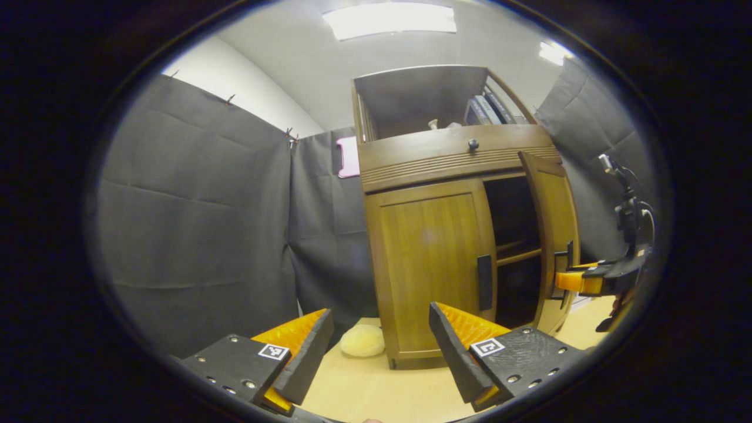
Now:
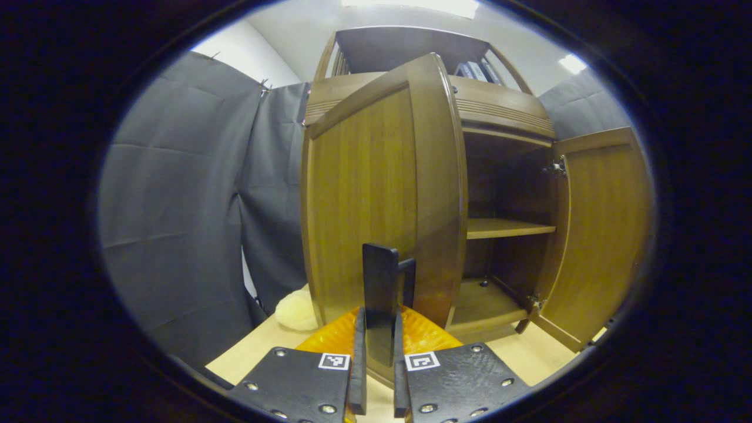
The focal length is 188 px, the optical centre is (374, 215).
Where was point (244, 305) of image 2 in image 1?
hidden
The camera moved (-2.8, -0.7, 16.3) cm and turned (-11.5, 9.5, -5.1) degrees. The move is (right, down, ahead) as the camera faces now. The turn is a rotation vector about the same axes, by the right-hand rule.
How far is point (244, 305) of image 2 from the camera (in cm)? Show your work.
Match in image 1: hidden, so can't triangulate
Estimated depth ≈ 72.1 cm
